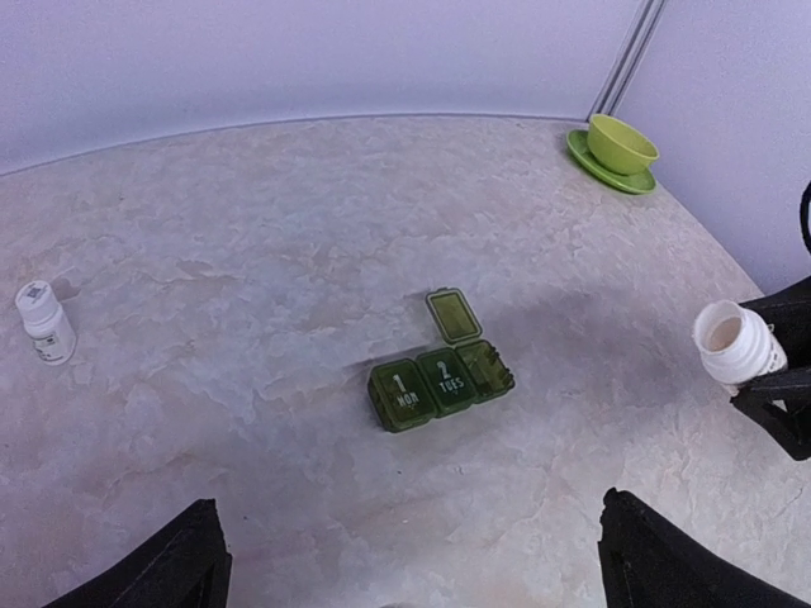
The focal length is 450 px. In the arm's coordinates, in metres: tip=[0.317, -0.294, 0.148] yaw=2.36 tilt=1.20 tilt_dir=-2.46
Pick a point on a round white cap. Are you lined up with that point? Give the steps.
Round white cap: at (38, 304)
Spot straight below the gripper: (346, 585)
Gap right in the picture ~ -0.198 m
Gap up in the picture ~ 0.111 m
Picture right, in the arm's axes = (cos(yaw), sin(yaw)) = (cos(2.36), sin(2.36)) = (-0.710, 0.704)
Picture up, in the arm's axes = (-sin(yaw), cos(yaw)) = (-0.704, -0.710)
Move = gap right * picture right + gap up * picture up = -0.198 * (-0.710, 0.704) + 0.111 * (-0.704, -0.710) = (0.062, -0.218) m
Target = tip + move = (0.317, -0.294) + (0.062, -0.218) = (0.379, -0.512) m
Length of the move = sqrt(0.062**2 + (-0.218)**2) = 0.227 m
Lined up (within 0.02 m)? 0.227 >= 0.02, so no
